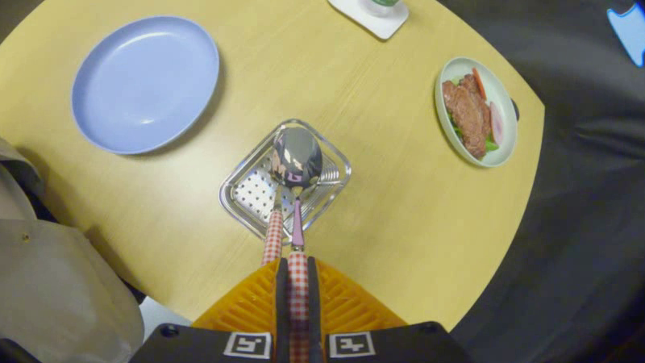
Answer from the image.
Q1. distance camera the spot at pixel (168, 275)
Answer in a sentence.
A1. From the lens, the spot at pixel (168, 275) is about 273 millimetres away.

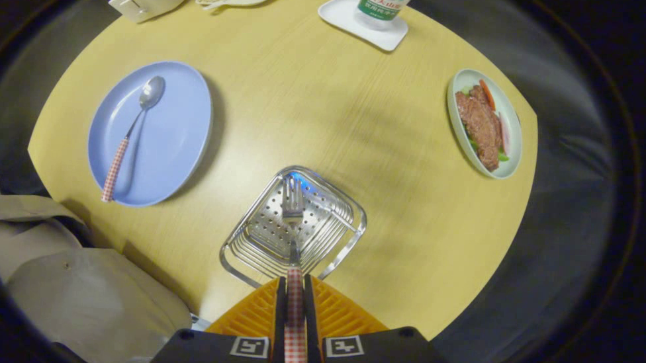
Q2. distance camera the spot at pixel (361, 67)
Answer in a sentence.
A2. From the lens, the spot at pixel (361, 67) is about 260 millimetres away.

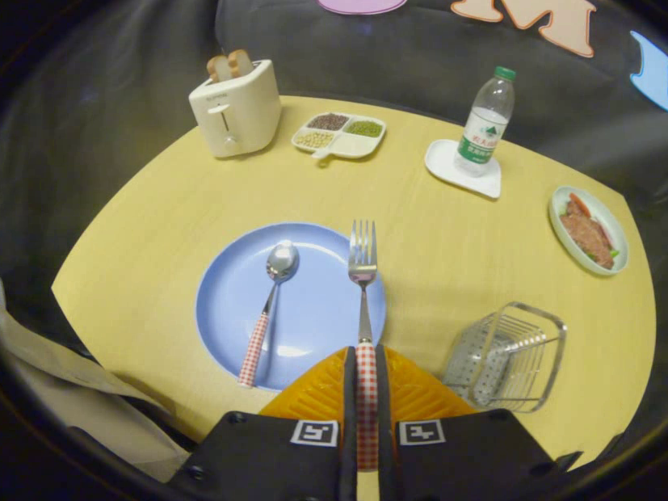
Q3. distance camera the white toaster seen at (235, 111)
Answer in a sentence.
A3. From the lens, the white toaster seen at (235, 111) is about 364 millimetres away.

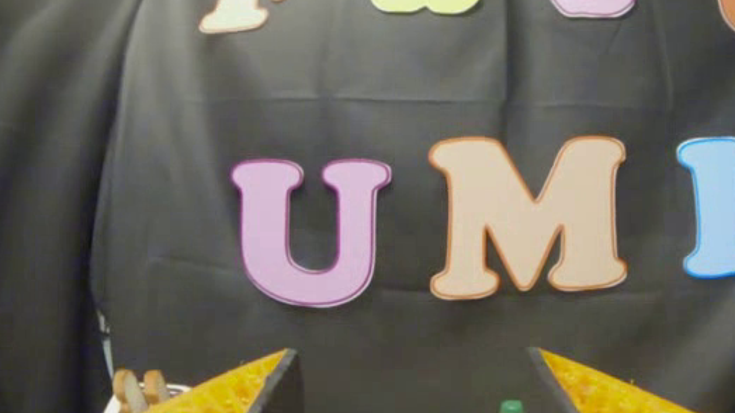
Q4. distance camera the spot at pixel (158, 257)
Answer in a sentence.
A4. From the lens, the spot at pixel (158, 257) is about 889 millimetres away.

